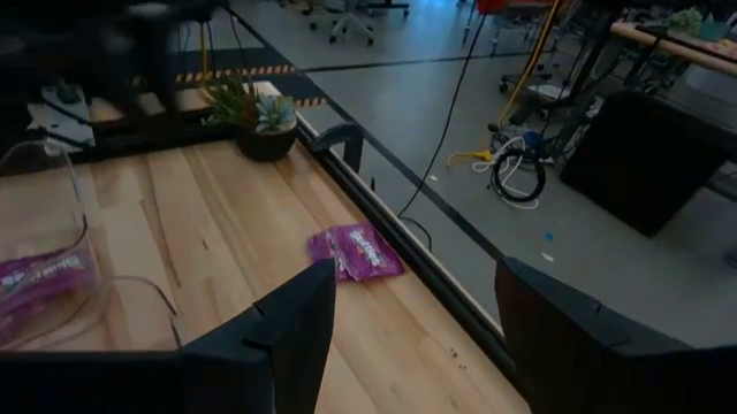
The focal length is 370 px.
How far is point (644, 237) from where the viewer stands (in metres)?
2.082

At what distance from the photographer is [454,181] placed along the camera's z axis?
7.225 feet

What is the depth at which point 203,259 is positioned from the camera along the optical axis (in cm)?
41.8

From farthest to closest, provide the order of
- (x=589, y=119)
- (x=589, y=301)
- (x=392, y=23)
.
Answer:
(x=392, y=23) → (x=589, y=119) → (x=589, y=301)

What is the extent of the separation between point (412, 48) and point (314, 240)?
3.857 meters

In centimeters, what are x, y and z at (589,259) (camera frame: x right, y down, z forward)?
(108.5, 24.5, 185.6)

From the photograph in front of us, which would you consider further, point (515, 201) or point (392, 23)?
point (392, 23)

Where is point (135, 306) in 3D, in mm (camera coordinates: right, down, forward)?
(-228, 94, 363)

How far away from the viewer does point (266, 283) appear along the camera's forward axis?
409mm

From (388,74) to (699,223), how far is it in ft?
8.098

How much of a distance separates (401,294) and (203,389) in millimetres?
399

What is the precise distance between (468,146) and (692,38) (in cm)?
134.3

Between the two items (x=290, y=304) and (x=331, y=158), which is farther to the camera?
(x=331, y=158)

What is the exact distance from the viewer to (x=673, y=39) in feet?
6.616

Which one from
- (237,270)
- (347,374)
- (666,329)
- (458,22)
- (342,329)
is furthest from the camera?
(458,22)

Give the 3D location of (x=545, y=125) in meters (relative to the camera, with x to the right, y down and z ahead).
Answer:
(1.399, -0.672, 2.997)

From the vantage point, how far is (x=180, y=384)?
0.122ft

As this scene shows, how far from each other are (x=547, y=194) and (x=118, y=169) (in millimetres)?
2242

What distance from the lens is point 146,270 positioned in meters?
0.395

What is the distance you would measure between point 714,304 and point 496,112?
192.1cm

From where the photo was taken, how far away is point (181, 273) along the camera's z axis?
400 mm

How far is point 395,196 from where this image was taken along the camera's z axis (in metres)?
1.993

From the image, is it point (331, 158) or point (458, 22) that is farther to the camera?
point (458, 22)
